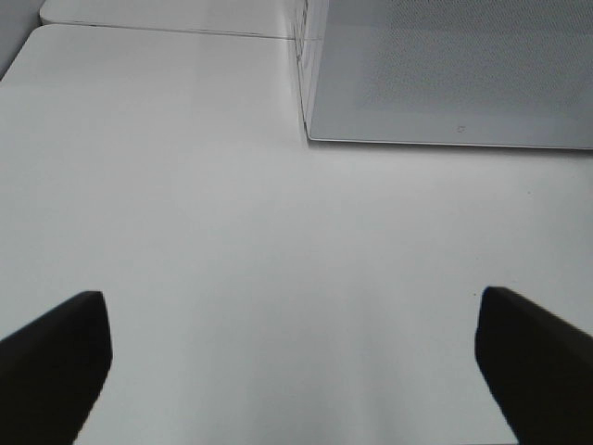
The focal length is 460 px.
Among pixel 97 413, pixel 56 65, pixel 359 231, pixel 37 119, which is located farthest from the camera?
pixel 56 65

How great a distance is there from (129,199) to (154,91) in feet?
0.590

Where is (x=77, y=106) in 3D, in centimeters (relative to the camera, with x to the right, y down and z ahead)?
(-24.2, -10.7, 51.4)

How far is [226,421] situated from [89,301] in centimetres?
22.5

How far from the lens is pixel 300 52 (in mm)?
584

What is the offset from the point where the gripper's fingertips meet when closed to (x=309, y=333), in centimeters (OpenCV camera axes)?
(1.1, 6.7, 22.6)

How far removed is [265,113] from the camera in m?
0.535

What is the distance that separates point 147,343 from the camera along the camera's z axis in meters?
0.330

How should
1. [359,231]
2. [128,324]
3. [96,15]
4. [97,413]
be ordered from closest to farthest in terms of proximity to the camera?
[97,413] < [128,324] < [359,231] < [96,15]

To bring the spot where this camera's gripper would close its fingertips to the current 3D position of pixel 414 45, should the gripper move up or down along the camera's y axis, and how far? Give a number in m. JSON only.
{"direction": "up", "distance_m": 0.169}

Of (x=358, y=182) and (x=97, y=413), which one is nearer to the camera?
(x=97, y=413)

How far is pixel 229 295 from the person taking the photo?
0.363 meters

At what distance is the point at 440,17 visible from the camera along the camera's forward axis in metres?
0.388

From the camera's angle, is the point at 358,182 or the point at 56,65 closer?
the point at 358,182

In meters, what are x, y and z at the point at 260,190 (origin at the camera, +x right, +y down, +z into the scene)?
(-0.033, -0.012, 0.446)

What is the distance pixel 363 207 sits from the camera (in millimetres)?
441

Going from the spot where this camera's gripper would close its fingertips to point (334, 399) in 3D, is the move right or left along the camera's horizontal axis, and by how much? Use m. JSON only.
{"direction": "right", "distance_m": 0.028}

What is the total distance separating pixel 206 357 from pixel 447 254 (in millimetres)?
224

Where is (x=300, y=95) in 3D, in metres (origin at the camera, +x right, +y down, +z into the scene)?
(0.007, -0.132, 0.565)

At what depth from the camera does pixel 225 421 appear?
0.299 m

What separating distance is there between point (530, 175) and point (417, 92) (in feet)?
0.528

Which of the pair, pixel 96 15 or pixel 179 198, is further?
pixel 96 15

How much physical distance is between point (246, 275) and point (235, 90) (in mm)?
274

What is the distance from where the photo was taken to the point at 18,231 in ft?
1.273

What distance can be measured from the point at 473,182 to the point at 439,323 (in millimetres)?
178

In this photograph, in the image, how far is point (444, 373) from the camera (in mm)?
335

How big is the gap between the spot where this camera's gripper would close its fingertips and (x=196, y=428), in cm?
21.7
